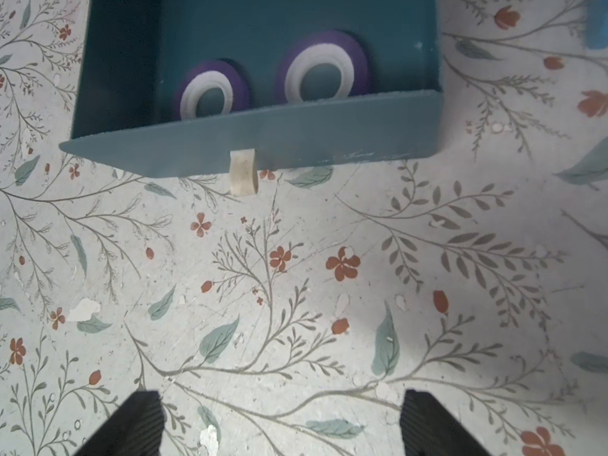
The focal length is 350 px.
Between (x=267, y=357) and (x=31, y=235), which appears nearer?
(x=267, y=357)

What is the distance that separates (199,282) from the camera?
215 mm

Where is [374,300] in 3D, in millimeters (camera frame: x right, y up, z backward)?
(35, -34, -182)

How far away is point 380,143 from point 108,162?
0.15 m

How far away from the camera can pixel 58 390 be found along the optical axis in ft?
0.78

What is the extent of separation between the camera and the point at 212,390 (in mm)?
201

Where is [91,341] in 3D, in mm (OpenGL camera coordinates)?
(-148, -73, -235)

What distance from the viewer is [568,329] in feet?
0.51

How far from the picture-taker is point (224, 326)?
0.20m

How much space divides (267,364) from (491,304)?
11.5 centimetres

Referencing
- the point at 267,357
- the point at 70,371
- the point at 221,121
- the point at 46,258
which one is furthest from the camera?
the point at 46,258

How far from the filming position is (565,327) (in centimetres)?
15.7

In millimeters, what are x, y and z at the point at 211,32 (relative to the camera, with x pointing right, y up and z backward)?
(-65, 128, -236)

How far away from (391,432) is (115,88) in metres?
0.23

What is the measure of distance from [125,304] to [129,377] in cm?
4.4

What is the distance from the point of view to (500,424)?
15.9 centimetres

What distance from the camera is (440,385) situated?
0.550 feet

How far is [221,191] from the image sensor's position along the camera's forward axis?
0.720 feet

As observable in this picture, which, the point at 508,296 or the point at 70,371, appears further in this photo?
the point at 70,371

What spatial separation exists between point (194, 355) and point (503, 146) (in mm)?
197

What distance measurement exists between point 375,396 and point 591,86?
0.543ft

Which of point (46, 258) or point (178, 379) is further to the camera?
point (46, 258)

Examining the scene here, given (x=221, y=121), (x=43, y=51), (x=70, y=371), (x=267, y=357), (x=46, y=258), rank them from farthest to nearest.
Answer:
(x=43, y=51), (x=46, y=258), (x=70, y=371), (x=267, y=357), (x=221, y=121)
